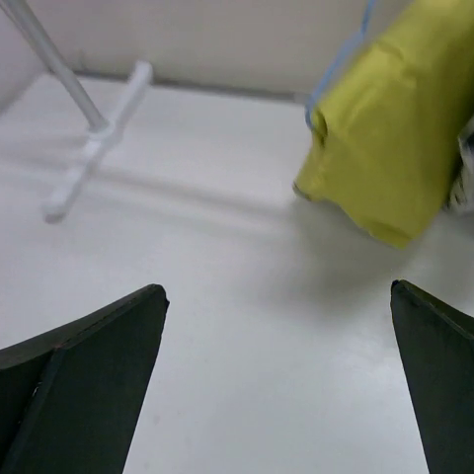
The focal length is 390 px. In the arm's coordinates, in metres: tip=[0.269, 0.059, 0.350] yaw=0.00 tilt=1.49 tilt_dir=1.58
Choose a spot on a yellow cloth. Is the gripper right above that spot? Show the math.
Yellow cloth: pixel (382, 160)
Going straight down, the gripper lands at: (329, 432)
Gap right in the picture ≈ 0.071 m
Gap up in the picture ≈ 0.185 m
Picture right, in the arm's axes = (cos(yaw), sin(yaw)) = (cos(0.00), sin(0.00)) = (1.000, 0.000)
Picture up, in the arm's axes = (-sin(yaw), cos(yaw)) = (0.000, 1.000)
Move = gap right × picture right + gap up × picture up = 0.071 × (1.000, 0.000) + 0.185 × (0.000, 1.000) = (0.071, 0.185) m
New position = tip + move = (0.269, 0.059) + (0.071, 0.185) = (0.340, 0.244) m
Distance to move = √(0.071² + 0.185²) = 0.198 m
Lined up (within 0.02 m)? 0.198 ≥ 0.02, so no
